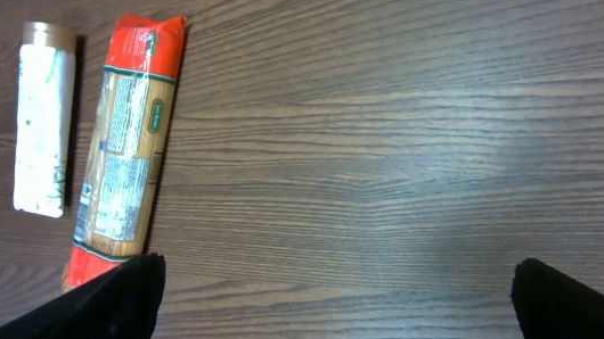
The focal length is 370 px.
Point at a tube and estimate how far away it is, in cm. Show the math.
Position in the image: (42, 118)
Edges: (39, 214), (49, 23)
Apparent size = √((49 − 39)² + (214 − 23)²) = 191 px
Real size ≈ 21.5 cm
Depth = focal length × real size / apparent size = 370 × 21.5 / 191 = 41.6 cm
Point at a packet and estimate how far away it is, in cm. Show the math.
Position in the image: (127, 154)
Edges: (90, 147), (163, 161)
Apparent size = √((163 − 90)² + (161 − 147)²) = 74 px
Real size ≈ 7.5 cm
Depth = focal length × real size / apparent size = 370 × 7.5 / 74 = 37.5 cm
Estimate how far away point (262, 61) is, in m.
0.359
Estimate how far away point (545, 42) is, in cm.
28.3
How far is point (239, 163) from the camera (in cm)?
35.6
